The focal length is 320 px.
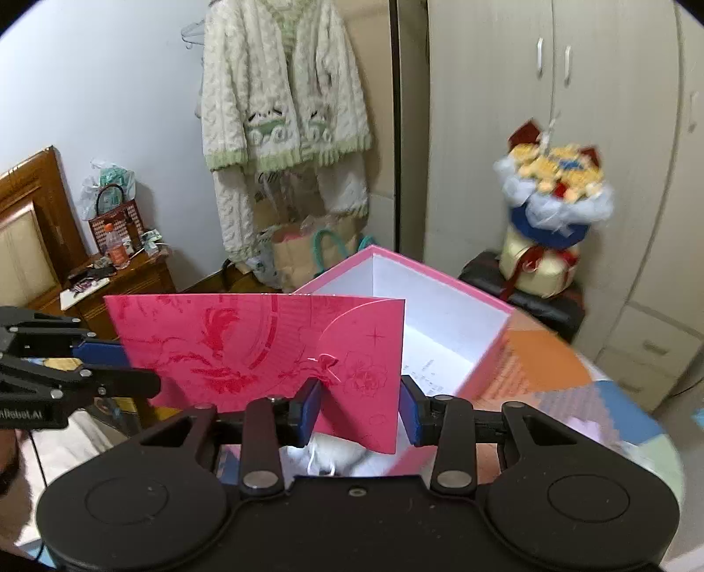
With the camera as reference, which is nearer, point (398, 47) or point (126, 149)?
point (398, 47)

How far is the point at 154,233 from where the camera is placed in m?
1.15

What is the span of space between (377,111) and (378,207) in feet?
1.29

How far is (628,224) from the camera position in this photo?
2.051ft

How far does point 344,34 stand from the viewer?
0.79 metres

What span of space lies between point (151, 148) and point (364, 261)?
1286mm

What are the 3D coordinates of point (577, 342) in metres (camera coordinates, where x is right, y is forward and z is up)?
(0.735, 0.908, -0.107)

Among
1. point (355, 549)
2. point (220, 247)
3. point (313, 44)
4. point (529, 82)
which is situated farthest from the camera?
point (220, 247)

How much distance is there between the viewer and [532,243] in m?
0.66

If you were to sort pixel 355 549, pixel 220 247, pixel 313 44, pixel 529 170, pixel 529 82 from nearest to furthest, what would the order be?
pixel 355 549 → pixel 529 170 → pixel 529 82 → pixel 313 44 → pixel 220 247

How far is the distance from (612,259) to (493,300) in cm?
69.0

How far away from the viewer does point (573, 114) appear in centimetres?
57.5

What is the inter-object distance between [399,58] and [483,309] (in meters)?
0.62

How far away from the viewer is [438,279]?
0.38 meters

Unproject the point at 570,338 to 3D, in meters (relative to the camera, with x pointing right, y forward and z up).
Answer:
(0.543, 0.700, -0.070)

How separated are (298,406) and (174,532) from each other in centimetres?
6.0

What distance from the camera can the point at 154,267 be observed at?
1.03 m

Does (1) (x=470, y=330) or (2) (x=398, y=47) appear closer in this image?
(1) (x=470, y=330)

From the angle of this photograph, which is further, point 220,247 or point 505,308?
point 220,247

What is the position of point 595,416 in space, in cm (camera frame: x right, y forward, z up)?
(31.8, 33.4, -14.0)

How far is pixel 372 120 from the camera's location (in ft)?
3.46

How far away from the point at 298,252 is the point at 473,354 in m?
0.88

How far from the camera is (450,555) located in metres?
0.04
